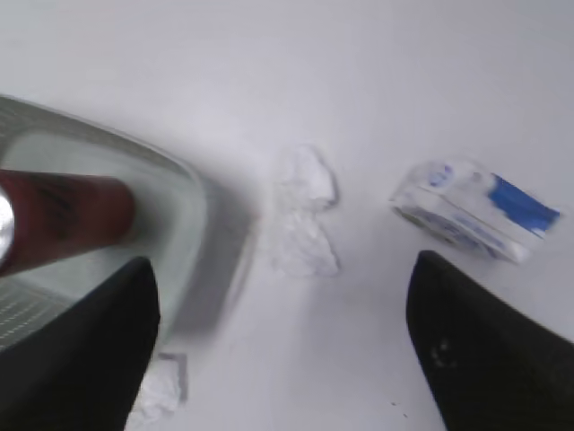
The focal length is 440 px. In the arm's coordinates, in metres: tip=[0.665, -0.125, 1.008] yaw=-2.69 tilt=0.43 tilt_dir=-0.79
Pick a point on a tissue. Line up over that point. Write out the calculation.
Tissue: pixel (303, 215)
Spot straight below the gripper: (320, 226)
Offset right in the picture ≈ -0.013 m
Offset up in the picture ≈ 0.008 m
Picture right, in the arm's axes = (cos(yaw), sin(yaw)) = (cos(-2.69), sin(-2.69)) = (-0.900, -0.436)
Picture up, in the arm's axes = (-sin(yaw), cos(yaw)) = (0.436, -0.900)
Move = offset right × picture right + offset up × picture up = -0.013 × (-0.900, -0.436) + 0.008 × (0.436, -0.900) = (0.015, -0.002) m
Target = tip + move = (0.665, -0.125) + (0.015, -0.002) = (0.680, -0.127) m
Length of the move = √(0.015² + (-0.002)²) = 0.015 m
Already lined up (within 0.02 m)? 0.015 < 0.02, so yes
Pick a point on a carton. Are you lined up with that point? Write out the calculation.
Carton: pixel (475, 211)
Spot straight below the gripper: (320, 226)
Offset right in the picture ≈ 0.087 m
Offset up in the picture ≈ 0.016 m
Picture right, in the arm's axes = (cos(yaw), sin(yaw)) = (cos(-2.69), sin(-2.69)) = (-0.900, -0.436)
Picture up, in the arm's axes = (-sin(yaw), cos(yaw)) = (0.436, -0.900)
Move = offset right × picture right + offset up × picture up = 0.087 × (-0.900, -0.436) + 0.016 × (0.436, -0.900) = (-0.071, -0.052) m
Target = tip + move = (0.665, -0.125) + (-0.071, -0.052) = (0.594, -0.177) m
Length of the move = √((-0.071)² + (-0.052)²) = 0.088 m
Lined up (within 0.02 m)? 0.088 ≥ 0.02, so no
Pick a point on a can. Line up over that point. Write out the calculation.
Can: pixel (63, 221)
Spot straight below the gripper: (320, 226)
Offset right in the picture ≈ -0.137 m
Offset up in the picture ≈ 0.012 m
Picture right, in the arm's axes = (cos(yaw), sin(yaw)) = (cos(-2.69), sin(-2.69)) = (-0.900, -0.436)
Picture up, in the arm's axes = (-sin(yaw), cos(yaw)) = (0.436, -0.900)
Move = offset right × picture right + offset up × picture up = -0.137 × (-0.900, -0.436) + 0.012 × (0.436, -0.900) = (0.129, 0.049) m
Target = tip + move = (0.665, -0.125) + (0.129, 0.049) = (0.794, -0.076) m
Length of the move = √(0.129² + 0.049²) = 0.138 m
Already lined up (within 0.02 m)? 0.138 ≥ 0.02, so no
